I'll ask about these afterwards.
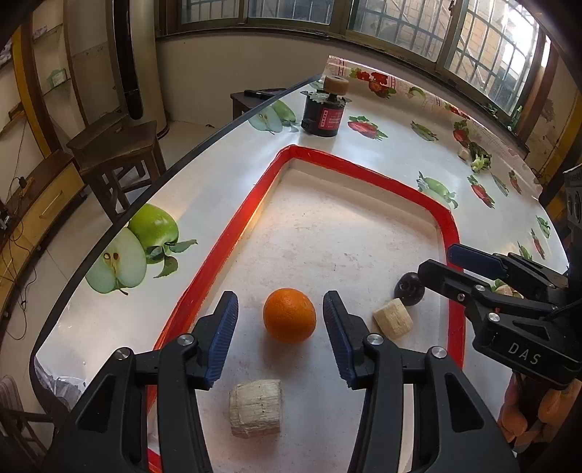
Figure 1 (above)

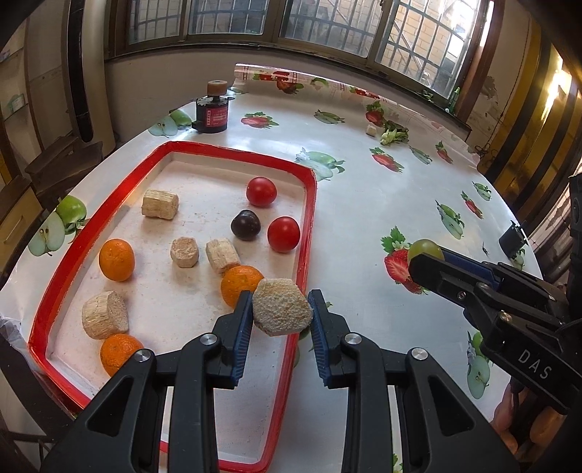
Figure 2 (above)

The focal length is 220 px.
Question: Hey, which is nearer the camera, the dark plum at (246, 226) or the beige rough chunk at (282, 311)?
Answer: The beige rough chunk.

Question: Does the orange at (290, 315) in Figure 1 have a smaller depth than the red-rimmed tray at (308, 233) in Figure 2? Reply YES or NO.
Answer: YES.

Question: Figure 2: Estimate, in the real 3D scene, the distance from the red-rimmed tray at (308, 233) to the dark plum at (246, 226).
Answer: 5.5 centimetres.

